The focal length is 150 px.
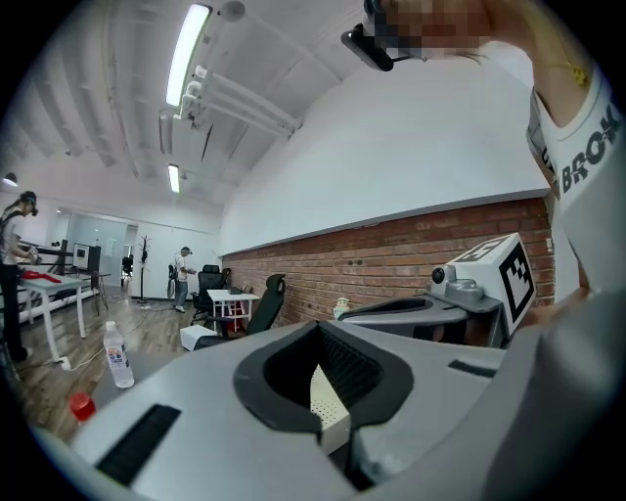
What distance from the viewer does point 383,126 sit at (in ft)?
2.401

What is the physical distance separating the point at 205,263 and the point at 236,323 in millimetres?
2709

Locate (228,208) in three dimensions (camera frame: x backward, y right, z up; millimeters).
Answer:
(-3675, -2376, 1153)

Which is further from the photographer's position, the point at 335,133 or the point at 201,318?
the point at 201,318

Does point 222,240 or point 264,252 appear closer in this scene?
point 264,252

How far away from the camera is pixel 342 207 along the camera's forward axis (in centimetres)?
91.5

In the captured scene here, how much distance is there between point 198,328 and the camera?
159.9cm

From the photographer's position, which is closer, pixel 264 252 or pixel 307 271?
pixel 307 271

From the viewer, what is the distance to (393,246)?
788 mm

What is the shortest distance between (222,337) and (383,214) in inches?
66.00

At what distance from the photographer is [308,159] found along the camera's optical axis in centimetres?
125.5

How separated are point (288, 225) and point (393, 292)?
1.021 metres

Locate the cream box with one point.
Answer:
(331, 403)

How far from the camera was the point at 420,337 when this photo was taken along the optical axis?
87mm

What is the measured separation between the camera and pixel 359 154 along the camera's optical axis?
0.857m

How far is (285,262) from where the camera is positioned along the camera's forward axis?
155.0cm

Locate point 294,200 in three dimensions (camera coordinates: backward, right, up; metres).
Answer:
(-1.318, -0.179, 0.467)

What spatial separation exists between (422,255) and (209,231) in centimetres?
520.8
